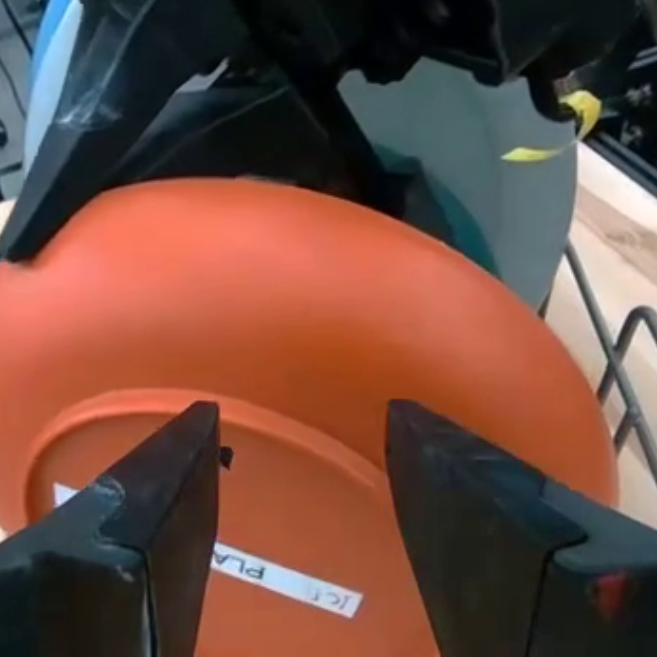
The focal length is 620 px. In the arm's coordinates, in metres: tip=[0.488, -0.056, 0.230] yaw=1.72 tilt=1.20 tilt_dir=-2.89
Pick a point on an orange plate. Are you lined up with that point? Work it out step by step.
Orange plate: at (270, 356)
Going straight down, the gripper lands at: (348, 533)
Gap right in the picture ≈ -0.007 m
Gap up in the picture ≈ 0.020 m
Picture right, in the arm's axes = (cos(yaw), sin(yaw)) = (cos(1.72), sin(1.72)) = (-0.149, 0.989)
Picture up, in the arm's axes = (-sin(yaw), cos(yaw)) = (-0.989, -0.149)
Move = gap right × picture right + gap up × picture up = -0.007 × (-0.149, 0.989) + 0.020 × (-0.989, -0.149) = (-0.019, -0.010) m
Goal = tip + move = (0.488, -0.056) + (-0.019, -0.010) = (0.469, -0.066) m
Length of the move = √((-0.019)² + (-0.010)²) = 0.021 m
Lined up (within 0.02 m)? 0.021 ≥ 0.02, so no
